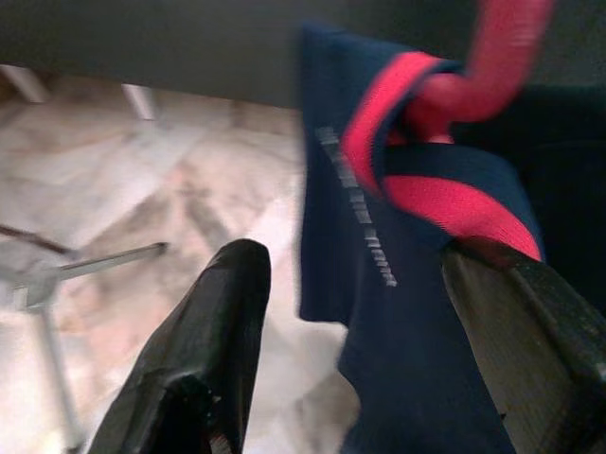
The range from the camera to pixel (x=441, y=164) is 4 inches.
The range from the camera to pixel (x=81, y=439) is 29 inches.
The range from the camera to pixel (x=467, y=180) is 4 inches.
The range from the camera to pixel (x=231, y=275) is 3 inches.
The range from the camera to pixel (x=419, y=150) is 4 inches.
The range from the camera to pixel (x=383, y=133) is 4 inches.
